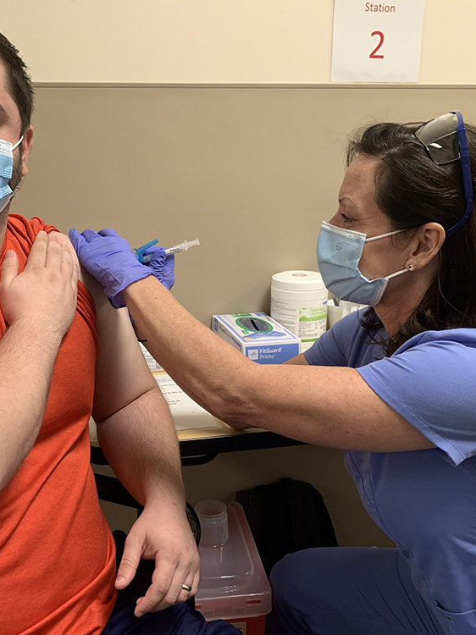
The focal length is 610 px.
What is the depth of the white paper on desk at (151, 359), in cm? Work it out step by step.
Endpoints: (139, 343), (161, 371)
Actual size ≈ 10.9 cm
Size in the image = √((161 − 139)² + (371 − 343)²) = 36 px
Depth = focal length × actual size ÷ size in the image = 610 × 10.9 ÷ 36 = 184.7 cm
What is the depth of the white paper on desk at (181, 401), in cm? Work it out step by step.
Endpoints: (153, 371), (216, 428)
Actual size ≈ 21.5 cm
Size in the image = √((216 − 153)² + (428 − 371)²) = 85 px
Depth = focal length × actual size ÷ size in the image = 610 × 21.5 ÷ 85 = 154.3 cm
